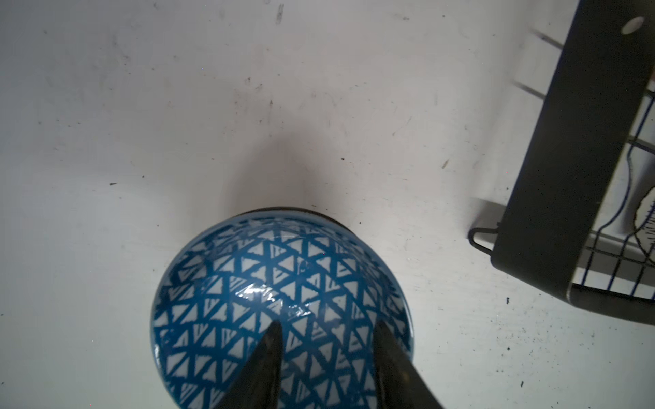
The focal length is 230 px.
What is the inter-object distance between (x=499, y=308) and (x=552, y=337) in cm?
8.5

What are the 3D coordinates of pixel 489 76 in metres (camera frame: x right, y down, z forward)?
(0.130, -0.091, 0.182)

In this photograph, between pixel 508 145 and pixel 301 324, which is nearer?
pixel 301 324

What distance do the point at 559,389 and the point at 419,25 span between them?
387 millimetres

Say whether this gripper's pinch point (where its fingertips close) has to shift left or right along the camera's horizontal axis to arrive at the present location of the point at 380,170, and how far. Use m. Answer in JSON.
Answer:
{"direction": "right", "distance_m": 0.043}

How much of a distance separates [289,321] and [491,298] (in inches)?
7.73

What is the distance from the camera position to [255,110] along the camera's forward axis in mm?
154

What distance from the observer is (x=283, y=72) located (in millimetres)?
154

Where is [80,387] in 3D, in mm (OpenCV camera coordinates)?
(-173, 124, 162)

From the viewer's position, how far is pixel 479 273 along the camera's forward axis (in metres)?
0.21

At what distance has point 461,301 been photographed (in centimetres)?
21.3

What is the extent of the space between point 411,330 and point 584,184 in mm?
133

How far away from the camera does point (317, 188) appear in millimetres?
171

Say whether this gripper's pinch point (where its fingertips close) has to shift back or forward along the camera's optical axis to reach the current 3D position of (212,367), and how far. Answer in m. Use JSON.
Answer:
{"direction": "forward", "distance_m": 0.027}

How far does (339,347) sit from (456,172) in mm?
153

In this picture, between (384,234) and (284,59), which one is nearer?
(284,59)

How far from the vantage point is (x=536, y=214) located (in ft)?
0.51

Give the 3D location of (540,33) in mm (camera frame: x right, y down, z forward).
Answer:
(173, -125, 184)

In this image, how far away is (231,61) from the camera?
0.15 meters

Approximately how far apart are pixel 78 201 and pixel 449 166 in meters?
0.26

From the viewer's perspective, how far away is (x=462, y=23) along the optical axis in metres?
0.17

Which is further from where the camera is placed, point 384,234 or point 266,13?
point 384,234

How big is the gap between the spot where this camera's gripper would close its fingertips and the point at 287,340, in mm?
63

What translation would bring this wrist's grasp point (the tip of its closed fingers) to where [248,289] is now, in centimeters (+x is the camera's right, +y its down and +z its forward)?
(-4.6, 0.0, 4.5)

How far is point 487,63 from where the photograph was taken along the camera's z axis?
180mm
